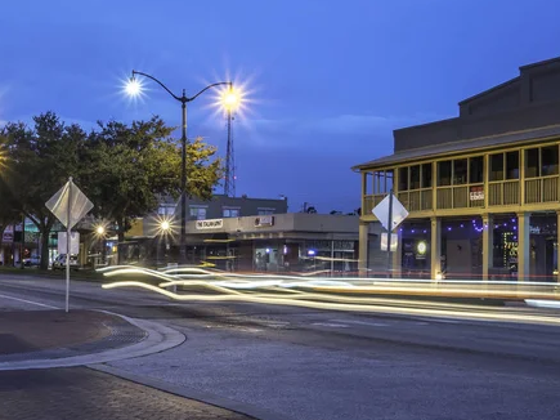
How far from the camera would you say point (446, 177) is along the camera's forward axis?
3584cm

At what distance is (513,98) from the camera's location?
114 feet

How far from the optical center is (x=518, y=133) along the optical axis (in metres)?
32.1

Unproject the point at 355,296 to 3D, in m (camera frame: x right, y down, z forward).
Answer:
(2.97, 3.41, 28.70)

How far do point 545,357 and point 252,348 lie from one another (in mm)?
4689

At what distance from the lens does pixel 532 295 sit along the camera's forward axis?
25.3 meters

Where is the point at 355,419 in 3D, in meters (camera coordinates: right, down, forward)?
(0.74, 2.06, 7.19)

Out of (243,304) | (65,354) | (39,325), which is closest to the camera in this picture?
(65,354)

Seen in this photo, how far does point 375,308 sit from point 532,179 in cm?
1215

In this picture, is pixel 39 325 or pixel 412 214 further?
pixel 412 214

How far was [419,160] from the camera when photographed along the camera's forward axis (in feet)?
114

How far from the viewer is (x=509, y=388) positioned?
893 cm

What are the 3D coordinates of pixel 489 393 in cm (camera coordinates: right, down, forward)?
(244, 214, 860)

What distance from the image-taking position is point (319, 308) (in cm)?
2150

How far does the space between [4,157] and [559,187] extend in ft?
119

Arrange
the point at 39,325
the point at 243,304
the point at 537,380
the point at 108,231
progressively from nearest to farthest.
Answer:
the point at 537,380, the point at 39,325, the point at 243,304, the point at 108,231

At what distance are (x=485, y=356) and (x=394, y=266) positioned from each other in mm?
26603

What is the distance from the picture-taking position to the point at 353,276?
38.1 m

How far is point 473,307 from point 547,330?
7.33m

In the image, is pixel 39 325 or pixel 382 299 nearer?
pixel 39 325

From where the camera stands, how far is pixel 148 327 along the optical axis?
15.6 metres

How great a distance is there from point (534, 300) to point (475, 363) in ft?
47.5

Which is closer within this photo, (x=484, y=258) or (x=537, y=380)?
(x=537, y=380)
